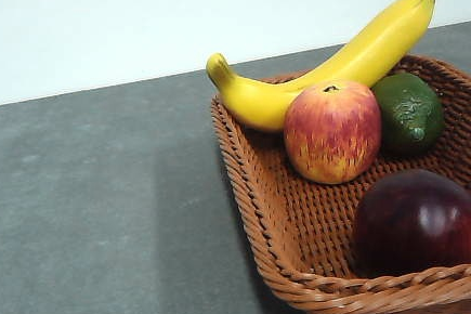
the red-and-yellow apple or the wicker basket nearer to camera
The wicker basket.
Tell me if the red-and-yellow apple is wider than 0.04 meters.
Yes.
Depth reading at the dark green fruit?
0.360 meters.
